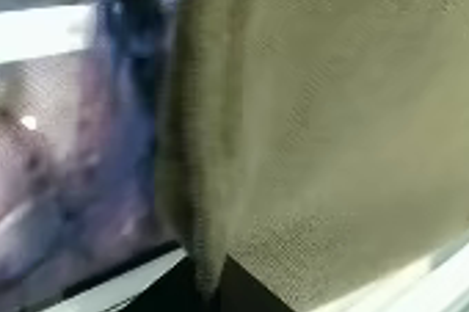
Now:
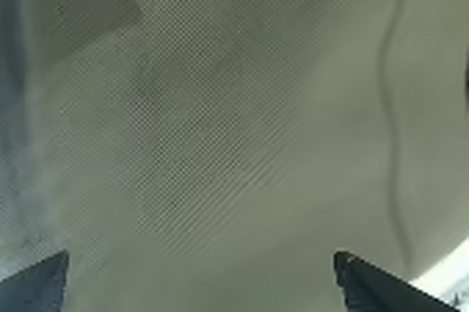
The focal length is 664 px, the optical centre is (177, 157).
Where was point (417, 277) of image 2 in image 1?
[442, 301]
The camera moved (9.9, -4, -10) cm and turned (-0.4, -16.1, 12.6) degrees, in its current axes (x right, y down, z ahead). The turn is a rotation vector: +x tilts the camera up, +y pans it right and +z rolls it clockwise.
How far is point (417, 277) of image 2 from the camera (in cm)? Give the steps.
Match in image 1: (442, 301)
Lens distortion: small
Corrected for the turn = (442, 301) rotated by (0.4, 16.1, -12.6) degrees = (723, 227)
Parallax in x = 723 − 417 = 306 px
Pixels from centre = 723 − 177 = 546 px
Depth = (focal length × move right − pixels from centre × move ahead) / parallax = (664 × 9.9 − 546 × (-10)) / 306 = (6573.6 − (-5460)) / 306 = 12033.6 / 306 = 39.3 cm
